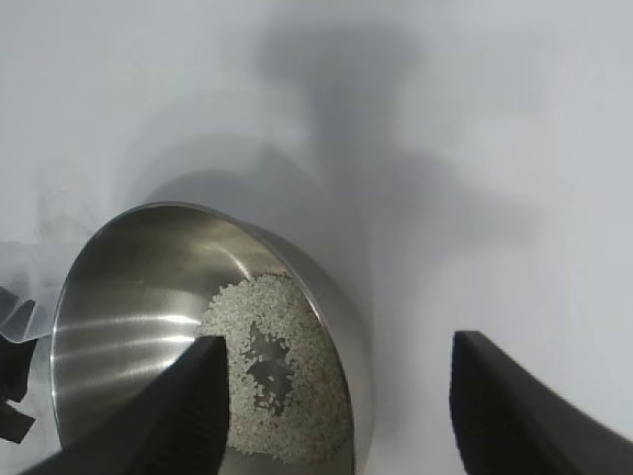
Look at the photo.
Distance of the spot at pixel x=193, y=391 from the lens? About 3.8 in.
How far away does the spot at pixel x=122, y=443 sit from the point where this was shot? About 3.1 in.
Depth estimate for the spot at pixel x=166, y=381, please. About 3.9 in.
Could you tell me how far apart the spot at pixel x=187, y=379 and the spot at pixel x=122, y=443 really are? About 0.8 in.
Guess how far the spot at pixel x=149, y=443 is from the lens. About 3.1 in.
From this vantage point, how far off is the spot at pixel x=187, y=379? About 3.8 in.
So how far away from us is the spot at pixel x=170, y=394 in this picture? About 3.7 in.
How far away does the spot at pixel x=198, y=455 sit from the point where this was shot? About 3.9 in.
